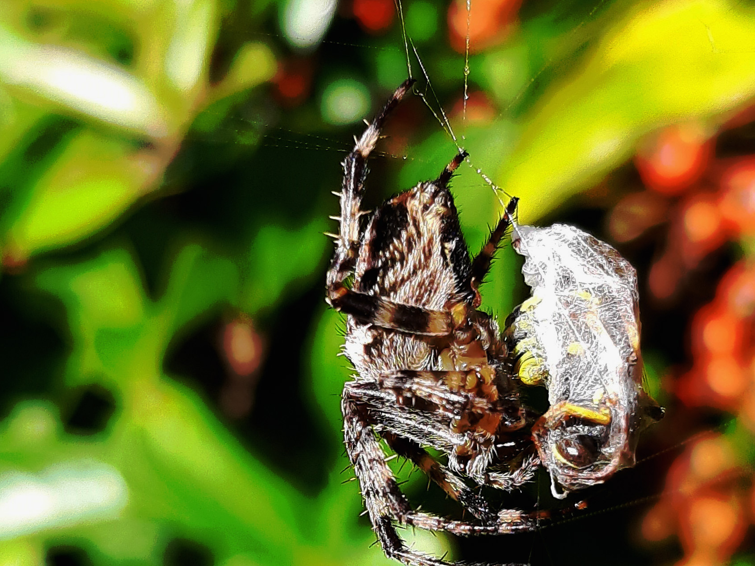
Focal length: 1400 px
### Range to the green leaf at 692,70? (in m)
Approximately 0.078 meters

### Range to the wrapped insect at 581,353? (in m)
Approximately 0.070 meters

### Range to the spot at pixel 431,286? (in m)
Approximately 0.077 meters

